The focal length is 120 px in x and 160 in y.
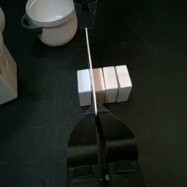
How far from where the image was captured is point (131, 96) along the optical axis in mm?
197

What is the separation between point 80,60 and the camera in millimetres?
233

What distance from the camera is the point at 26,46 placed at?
0.813 feet

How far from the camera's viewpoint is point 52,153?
165mm

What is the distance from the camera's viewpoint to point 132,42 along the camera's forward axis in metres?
0.249

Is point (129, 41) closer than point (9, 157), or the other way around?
point (9, 157)

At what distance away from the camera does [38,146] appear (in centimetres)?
16.9

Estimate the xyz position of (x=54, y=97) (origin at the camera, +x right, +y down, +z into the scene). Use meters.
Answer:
(-0.069, 0.004, 0.200)

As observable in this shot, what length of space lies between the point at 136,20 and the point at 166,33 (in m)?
0.070

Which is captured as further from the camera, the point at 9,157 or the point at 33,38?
the point at 33,38

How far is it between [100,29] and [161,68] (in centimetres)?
14.6

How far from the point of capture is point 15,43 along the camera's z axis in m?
0.251

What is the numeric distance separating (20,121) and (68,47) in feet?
0.462

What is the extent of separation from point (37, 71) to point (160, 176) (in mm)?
241

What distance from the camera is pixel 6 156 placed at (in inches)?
6.46

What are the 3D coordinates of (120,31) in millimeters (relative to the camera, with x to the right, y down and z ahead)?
(62, -108, 262)
